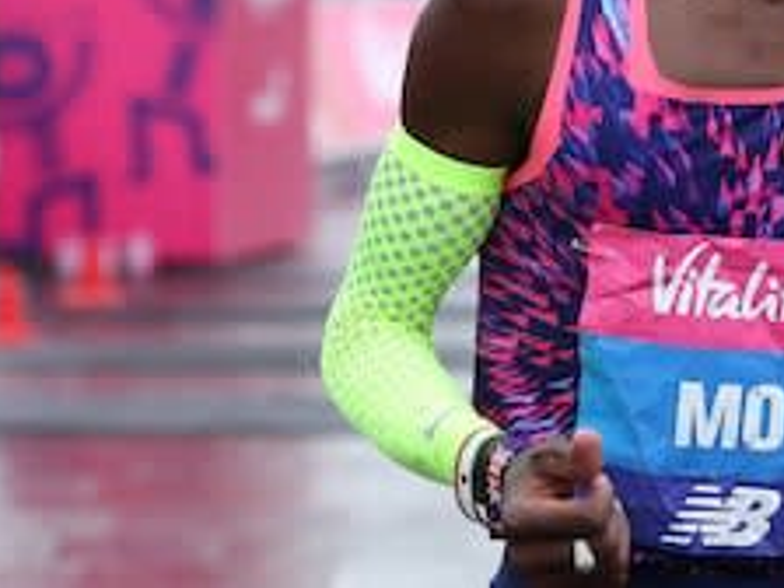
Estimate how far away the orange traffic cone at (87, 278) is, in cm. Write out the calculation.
Edge pixels: (91, 238), (91, 309)
True span: about 29.6 cm
Apparent span = 309 - 238 = 71 px
Focal length: about 2910 px
Distance from the camera = focal length * true span / apparent span = 2910 * 29.6 / 71 = 1213.2 cm
